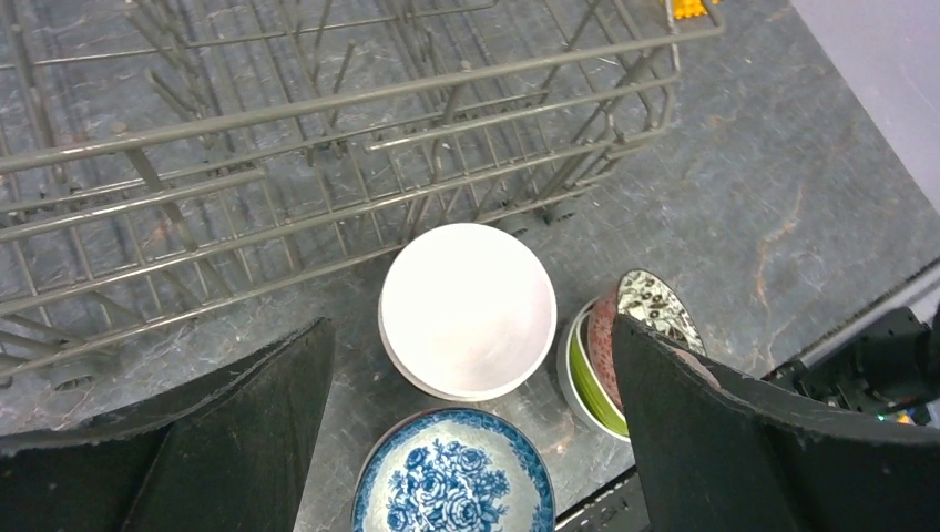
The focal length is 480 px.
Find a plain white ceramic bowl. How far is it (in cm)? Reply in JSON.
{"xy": [468, 310], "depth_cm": 30.0}
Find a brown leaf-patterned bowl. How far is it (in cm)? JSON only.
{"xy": [641, 296], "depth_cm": 37.9}
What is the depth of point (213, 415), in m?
0.081
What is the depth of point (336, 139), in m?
0.421
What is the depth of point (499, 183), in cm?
45.5
